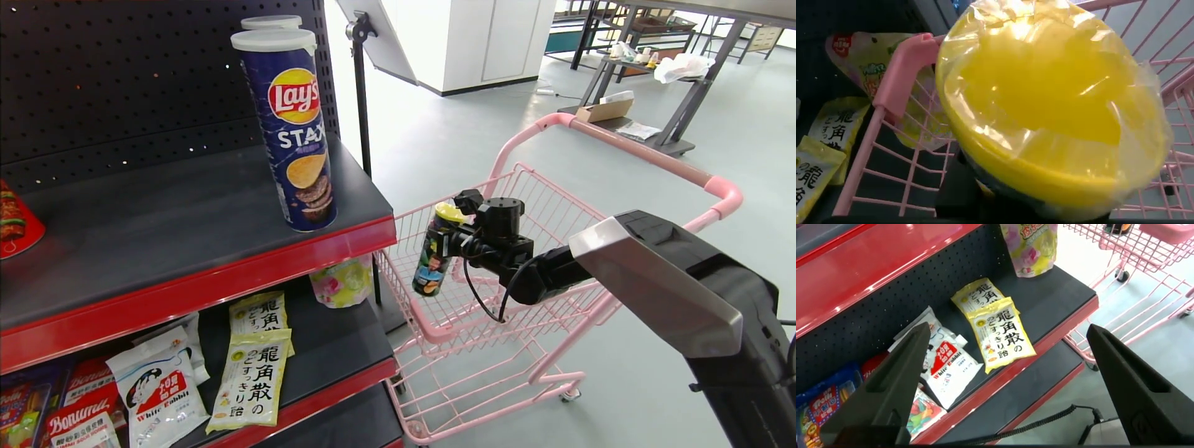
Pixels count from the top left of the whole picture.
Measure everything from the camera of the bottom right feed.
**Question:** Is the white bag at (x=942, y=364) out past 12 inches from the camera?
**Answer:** Yes.

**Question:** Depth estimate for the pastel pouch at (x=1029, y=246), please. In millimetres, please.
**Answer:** I'd estimate 571 millimetres.

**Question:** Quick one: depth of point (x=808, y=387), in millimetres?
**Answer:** Looks like 551 millimetres.

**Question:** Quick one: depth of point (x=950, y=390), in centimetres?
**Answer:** It's about 49.8 centimetres away.

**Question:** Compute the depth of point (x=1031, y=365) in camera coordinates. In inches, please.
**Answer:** It's 35.9 inches away.

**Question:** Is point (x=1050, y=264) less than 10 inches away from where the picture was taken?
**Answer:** No.

